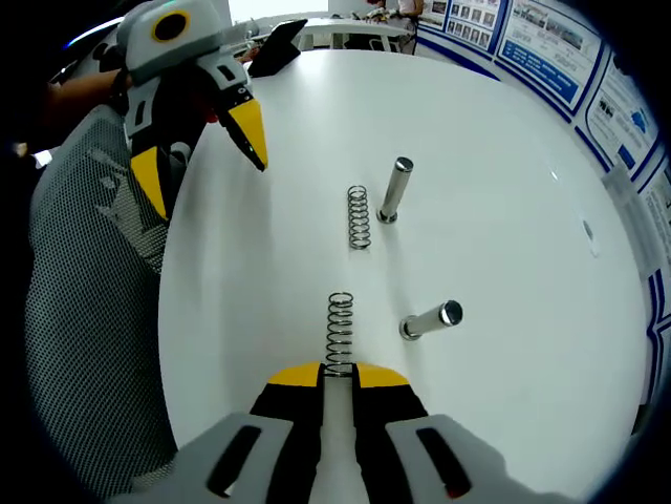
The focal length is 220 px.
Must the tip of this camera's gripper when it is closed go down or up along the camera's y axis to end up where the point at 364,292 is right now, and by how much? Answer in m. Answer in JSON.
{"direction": "up", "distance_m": 0.039}

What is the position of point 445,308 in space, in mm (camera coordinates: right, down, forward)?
(46, 21, 88)

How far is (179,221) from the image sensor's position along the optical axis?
17.4 cm

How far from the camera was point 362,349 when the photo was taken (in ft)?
0.44

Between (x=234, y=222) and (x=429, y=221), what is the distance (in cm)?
16.6

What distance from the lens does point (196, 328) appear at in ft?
0.44

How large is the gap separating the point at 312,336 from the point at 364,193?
0.394ft

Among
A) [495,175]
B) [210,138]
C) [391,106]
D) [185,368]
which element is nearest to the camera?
[185,368]

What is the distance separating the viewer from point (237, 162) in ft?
0.67

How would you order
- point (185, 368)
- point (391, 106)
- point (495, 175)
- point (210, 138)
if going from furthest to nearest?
point (391, 106) → point (210, 138) → point (495, 175) → point (185, 368)

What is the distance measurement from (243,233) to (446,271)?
16.3 centimetres

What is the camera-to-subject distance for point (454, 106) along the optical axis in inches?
11.14

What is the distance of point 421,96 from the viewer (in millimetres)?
288

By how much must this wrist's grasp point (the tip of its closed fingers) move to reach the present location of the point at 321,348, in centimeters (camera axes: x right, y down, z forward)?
(-1.6, -0.5, 0.9)

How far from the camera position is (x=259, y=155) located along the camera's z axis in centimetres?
12.5

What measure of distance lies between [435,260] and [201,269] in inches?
7.32

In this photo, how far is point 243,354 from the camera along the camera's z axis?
0.13m

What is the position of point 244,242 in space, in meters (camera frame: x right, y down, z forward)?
(-0.075, -0.014, 0.164)

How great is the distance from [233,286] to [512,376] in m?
0.23

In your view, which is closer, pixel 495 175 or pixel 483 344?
pixel 483 344

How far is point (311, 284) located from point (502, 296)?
15.8cm

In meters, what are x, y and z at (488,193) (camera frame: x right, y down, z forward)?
(0.162, -0.071, 0.195)

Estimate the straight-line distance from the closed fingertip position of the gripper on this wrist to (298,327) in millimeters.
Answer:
38

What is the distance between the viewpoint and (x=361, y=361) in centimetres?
13.1

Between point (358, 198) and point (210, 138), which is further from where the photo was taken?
point (210, 138)

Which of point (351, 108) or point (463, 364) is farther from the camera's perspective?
point (351, 108)

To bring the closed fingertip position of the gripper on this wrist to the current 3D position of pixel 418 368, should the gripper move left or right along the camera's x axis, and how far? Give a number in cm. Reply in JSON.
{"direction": "right", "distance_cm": 4.9}
